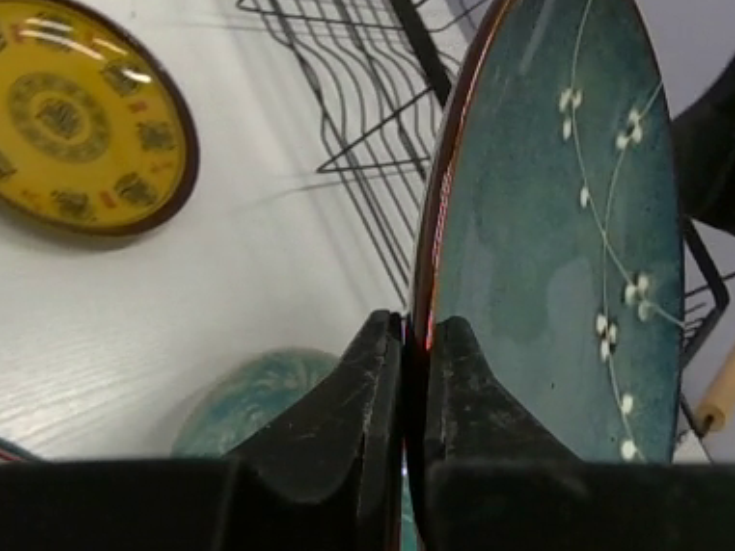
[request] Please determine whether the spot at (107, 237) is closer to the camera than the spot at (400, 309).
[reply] yep
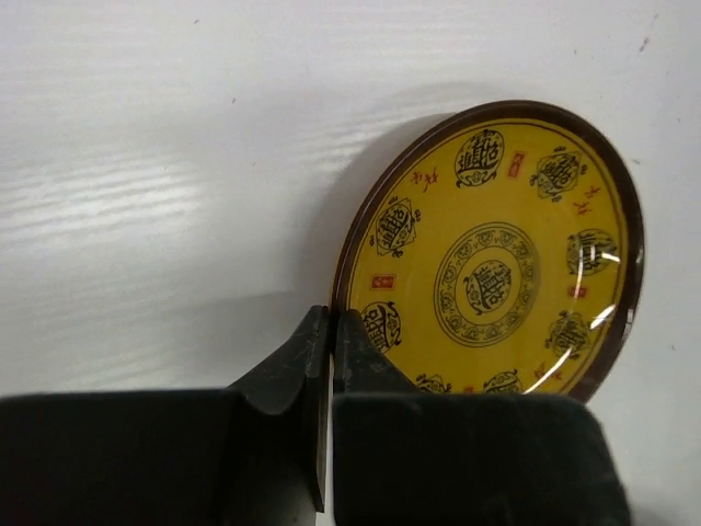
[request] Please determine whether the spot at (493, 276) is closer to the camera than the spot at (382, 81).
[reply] nope
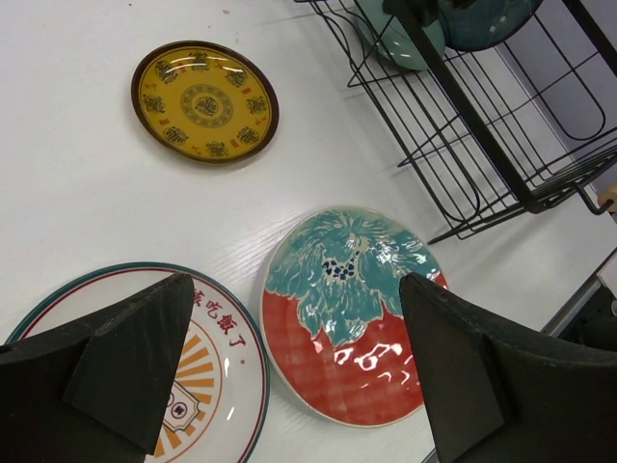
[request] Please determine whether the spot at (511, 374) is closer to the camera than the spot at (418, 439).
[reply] yep
